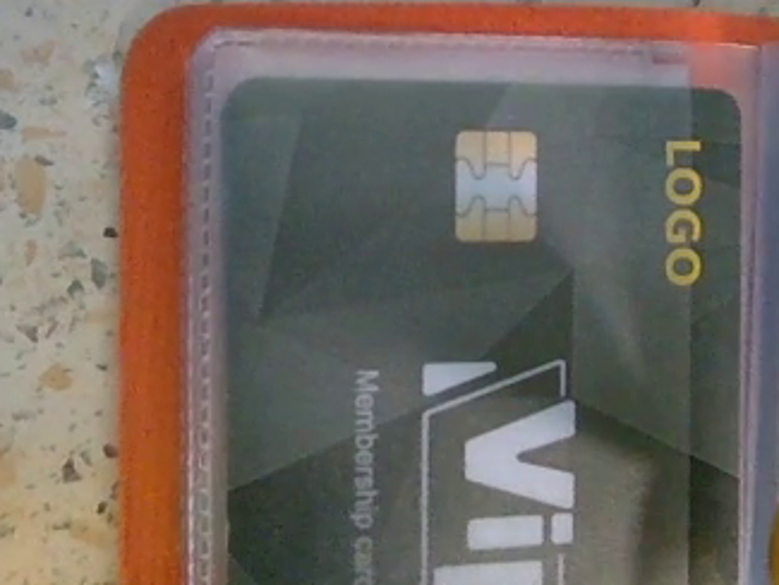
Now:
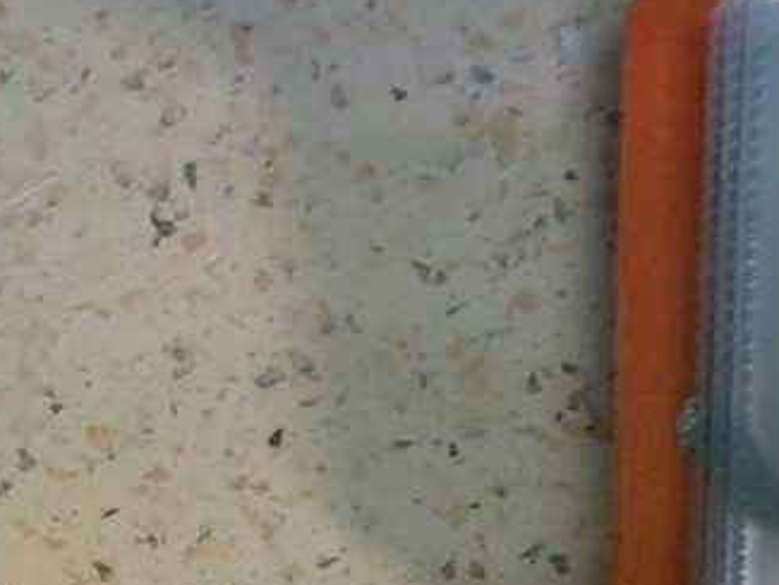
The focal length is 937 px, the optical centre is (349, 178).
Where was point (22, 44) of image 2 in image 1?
out of view
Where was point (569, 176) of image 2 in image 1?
[108, 233]
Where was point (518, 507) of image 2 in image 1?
out of view
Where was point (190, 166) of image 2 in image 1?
out of view
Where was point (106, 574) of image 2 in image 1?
out of view
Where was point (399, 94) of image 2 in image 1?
out of view
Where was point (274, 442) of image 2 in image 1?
out of view
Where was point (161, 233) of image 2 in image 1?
out of view
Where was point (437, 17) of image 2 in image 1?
out of view
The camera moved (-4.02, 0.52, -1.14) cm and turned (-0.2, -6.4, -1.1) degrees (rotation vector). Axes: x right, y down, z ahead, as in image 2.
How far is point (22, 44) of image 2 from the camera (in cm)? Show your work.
Same point in image 1: out of view, so can't triangulate
Estimated depth: about 10.7 cm
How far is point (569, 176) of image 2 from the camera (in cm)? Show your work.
Same point in image 1: (108, 233)
Lens distortion: small
Corrected for the turn = (108, 233) rotated by (0.2, 6.4, 1.1) degrees = (216, 225)
Parallax in x = 216 - 569 = -353 px
Pixels from centre = 216 - 349 = -133 px
Depth = (focal length * move right - pixels from centre * move ahead) / parallax = (937 * (-4.02) - (-133) * (-1.14)) / (-353) = (-3766.74 - 151.62) / (-353) = -3918.36 / (-353) = 11.1 cm
